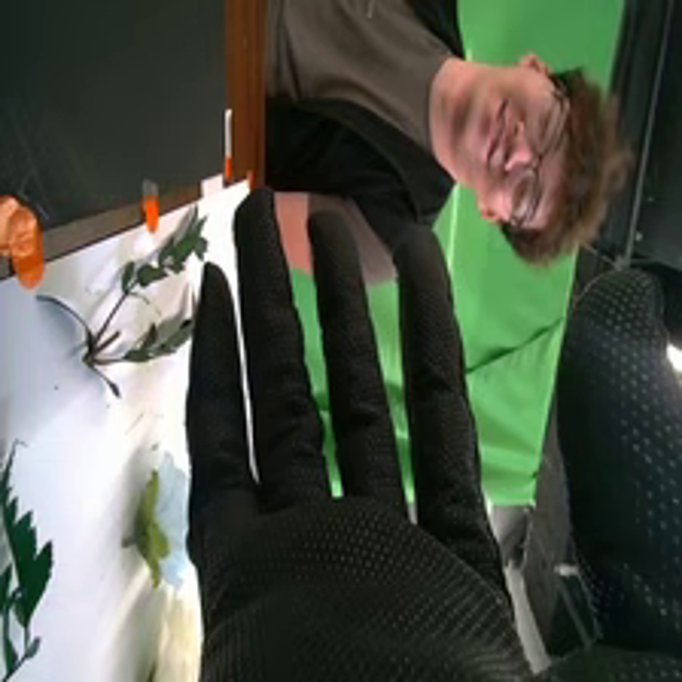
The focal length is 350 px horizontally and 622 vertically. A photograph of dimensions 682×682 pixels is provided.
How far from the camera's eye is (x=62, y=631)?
16.2 centimetres

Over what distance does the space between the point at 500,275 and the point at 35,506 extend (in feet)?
4.796

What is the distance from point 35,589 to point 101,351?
0.066 metres

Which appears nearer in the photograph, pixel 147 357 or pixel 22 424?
pixel 22 424

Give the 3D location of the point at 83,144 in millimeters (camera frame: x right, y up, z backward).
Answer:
(-123, 51, -160)

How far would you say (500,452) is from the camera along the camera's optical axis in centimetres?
154.1

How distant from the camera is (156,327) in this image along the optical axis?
22.9 centimetres

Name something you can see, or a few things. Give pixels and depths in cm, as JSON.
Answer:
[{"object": "light-petalled flower", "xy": [172, 509], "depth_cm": 21.5}, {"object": "jagged green leaf", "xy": [22, 540], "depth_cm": 14.0}, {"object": "leafy sprig", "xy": [150, 275], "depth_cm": 21.9}]

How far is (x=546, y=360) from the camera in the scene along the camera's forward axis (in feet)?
4.757

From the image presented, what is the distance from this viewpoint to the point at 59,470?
0.512 feet

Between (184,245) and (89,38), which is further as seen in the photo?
(184,245)

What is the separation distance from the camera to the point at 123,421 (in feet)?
0.653

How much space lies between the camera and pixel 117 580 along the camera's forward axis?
0.198 m

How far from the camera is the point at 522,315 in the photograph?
55.45 inches

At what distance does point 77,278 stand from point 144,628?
0.139m

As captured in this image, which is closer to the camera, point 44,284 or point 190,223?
point 44,284

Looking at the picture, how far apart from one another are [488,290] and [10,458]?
145.9cm

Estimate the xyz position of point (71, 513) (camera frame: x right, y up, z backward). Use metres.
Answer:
(-0.131, -0.047, -0.164)
